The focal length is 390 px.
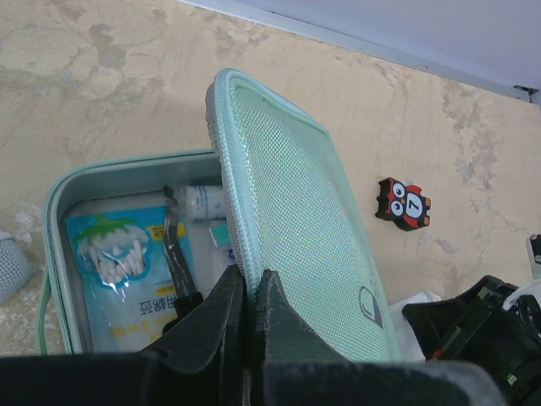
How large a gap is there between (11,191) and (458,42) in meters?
0.601

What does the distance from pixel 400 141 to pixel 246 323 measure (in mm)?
464

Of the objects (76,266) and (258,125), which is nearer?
(258,125)

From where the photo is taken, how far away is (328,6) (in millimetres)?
492

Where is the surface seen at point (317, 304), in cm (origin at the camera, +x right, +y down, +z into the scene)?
(2.1, 4.5, 16.8)

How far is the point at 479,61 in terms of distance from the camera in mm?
617

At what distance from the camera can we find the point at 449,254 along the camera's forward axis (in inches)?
19.41

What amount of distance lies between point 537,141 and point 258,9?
51.8 cm

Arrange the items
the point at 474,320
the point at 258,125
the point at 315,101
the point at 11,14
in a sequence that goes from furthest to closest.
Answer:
the point at 315,101 → the point at 11,14 → the point at 474,320 → the point at 258,125

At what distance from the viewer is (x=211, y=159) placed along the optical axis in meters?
0.300

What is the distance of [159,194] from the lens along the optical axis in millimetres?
341

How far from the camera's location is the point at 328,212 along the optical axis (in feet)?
0.658

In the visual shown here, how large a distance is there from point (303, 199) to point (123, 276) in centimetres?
18.6

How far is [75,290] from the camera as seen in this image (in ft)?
0.926

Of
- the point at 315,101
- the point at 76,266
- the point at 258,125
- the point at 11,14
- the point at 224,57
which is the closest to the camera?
the point at 258,125

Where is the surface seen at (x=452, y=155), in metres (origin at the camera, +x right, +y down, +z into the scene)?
(0.260, -0.068, 0.544)

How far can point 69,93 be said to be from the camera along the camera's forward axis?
34.4cm

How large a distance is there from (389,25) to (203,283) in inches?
17.01

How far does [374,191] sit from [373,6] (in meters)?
0.241

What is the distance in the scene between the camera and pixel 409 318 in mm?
413

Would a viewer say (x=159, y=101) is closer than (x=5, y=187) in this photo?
No

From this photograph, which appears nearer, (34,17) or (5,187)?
(5,187)

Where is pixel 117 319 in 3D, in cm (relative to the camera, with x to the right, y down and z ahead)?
(-11.7, 9.0, 29.2)
